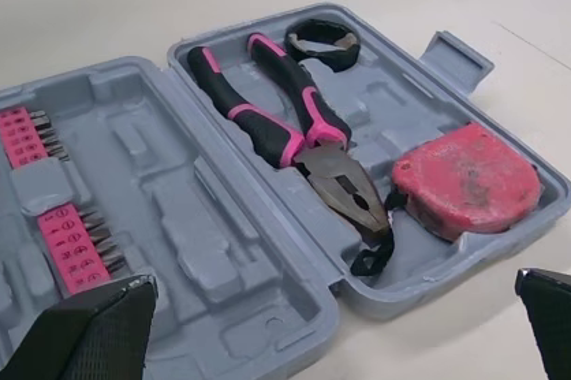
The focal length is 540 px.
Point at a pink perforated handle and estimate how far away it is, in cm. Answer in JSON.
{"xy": [81, 268], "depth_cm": 20.3}
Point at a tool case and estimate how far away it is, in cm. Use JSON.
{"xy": [247, 257], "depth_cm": 21.3}
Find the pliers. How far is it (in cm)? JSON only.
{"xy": [314, 152], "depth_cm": 24.9}
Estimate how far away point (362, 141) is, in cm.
26.2
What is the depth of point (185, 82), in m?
0.28
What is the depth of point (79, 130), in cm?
26.6
